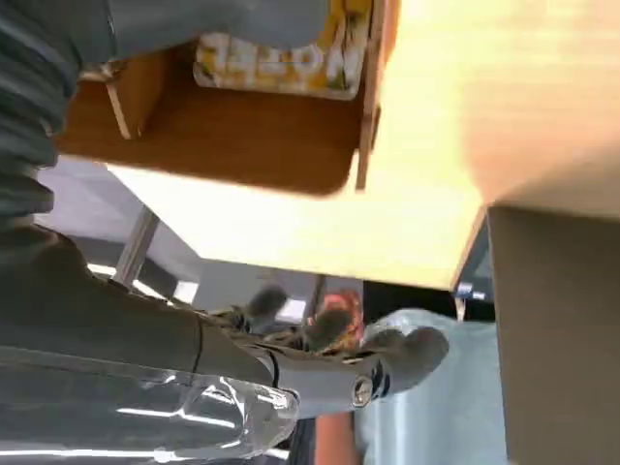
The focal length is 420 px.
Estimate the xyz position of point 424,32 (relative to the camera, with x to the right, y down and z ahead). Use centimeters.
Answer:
(6.6, -11.6, 23.9)

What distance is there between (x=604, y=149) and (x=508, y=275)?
0.112 meters

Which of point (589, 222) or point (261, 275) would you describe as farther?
point (261, 275)

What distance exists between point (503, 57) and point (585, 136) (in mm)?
94

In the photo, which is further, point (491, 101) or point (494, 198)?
point (494, 198)

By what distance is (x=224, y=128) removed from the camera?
19.9 cm

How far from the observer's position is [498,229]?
1.162 ft

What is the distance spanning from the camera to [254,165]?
18.6cm

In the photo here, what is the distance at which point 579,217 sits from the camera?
0.362 metres

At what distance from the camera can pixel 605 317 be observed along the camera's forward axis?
268mm

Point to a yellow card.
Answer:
(281, 53)

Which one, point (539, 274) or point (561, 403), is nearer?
point (561, 403)

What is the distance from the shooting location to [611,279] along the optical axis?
297 mm

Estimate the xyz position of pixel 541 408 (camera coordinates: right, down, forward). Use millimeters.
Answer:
(125, 95, 218)

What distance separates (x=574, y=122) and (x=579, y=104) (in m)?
0.017

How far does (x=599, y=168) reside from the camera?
0.997 ft

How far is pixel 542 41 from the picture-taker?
22.7cm

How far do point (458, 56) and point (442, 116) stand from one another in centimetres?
5.4
